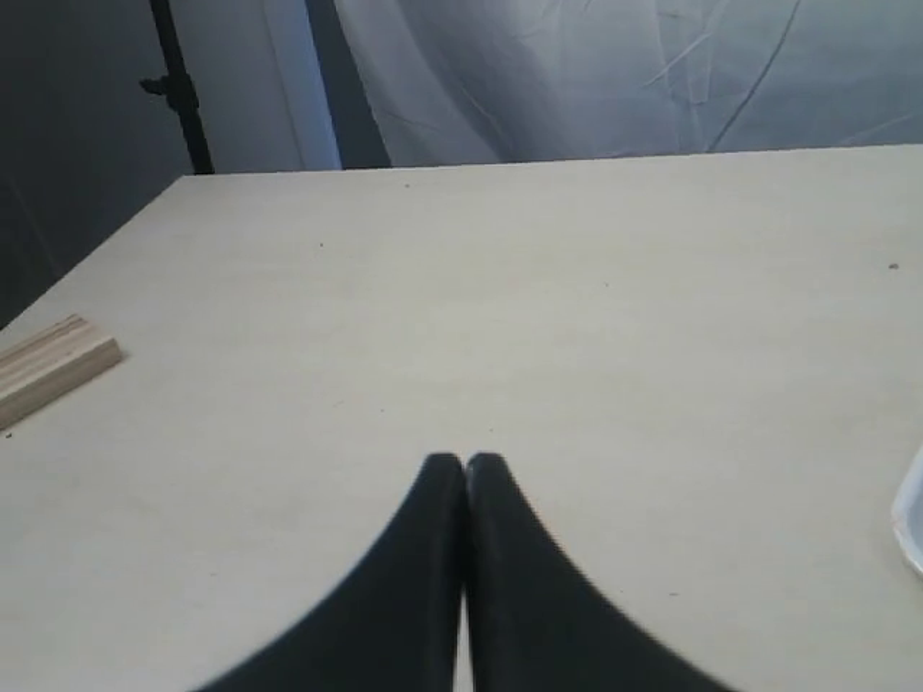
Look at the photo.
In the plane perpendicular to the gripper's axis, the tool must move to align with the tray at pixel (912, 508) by 7.2 inches right and 4.2 inches down.
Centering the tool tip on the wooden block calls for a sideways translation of 9.7 inches left.
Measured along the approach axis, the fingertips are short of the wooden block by 11.5 inches.
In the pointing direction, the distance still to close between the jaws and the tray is 5.8 inches.
